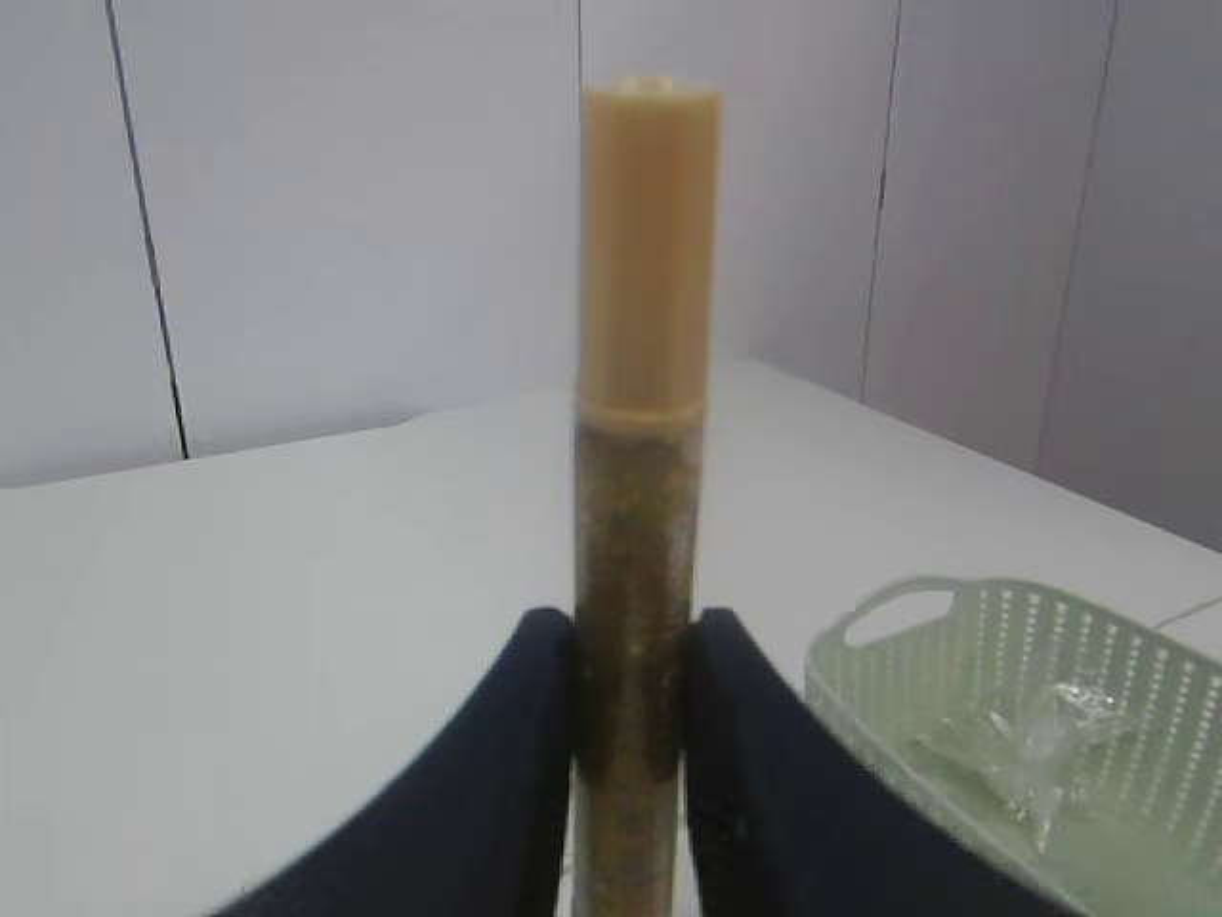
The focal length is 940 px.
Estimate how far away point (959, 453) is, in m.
0.85
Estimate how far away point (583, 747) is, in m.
0.11
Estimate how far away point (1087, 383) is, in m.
1.31
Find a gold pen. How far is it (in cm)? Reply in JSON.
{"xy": [648, 383], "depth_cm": 9.3}
